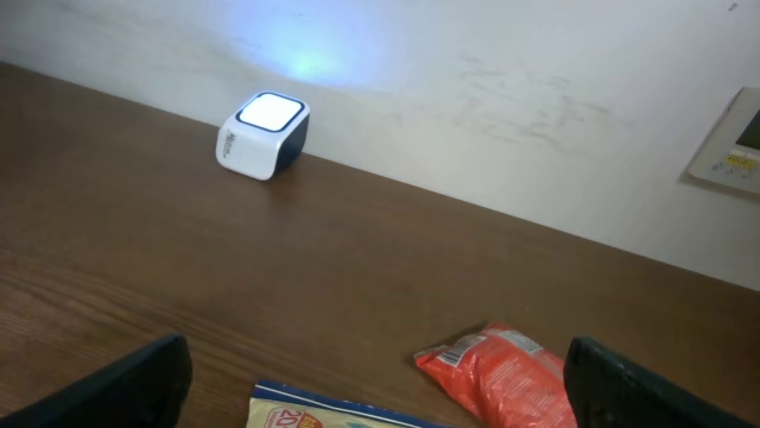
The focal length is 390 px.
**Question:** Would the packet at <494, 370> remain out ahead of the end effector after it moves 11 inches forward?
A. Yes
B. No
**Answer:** B

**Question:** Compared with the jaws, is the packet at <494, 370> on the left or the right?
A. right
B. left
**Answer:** A

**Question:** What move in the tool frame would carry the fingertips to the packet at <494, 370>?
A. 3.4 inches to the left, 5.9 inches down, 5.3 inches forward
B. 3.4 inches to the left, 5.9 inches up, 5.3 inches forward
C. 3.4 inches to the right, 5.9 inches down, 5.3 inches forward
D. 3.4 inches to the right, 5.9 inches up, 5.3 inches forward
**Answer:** C

